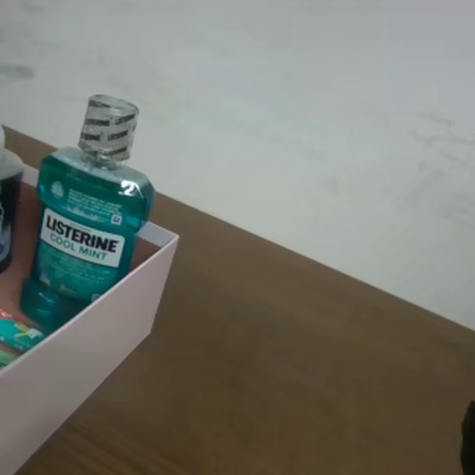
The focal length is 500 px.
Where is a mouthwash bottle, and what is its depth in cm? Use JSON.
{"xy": [95, 191], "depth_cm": 31.0}
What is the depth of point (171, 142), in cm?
64.8
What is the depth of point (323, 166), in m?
0.586
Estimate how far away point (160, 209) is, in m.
0.629
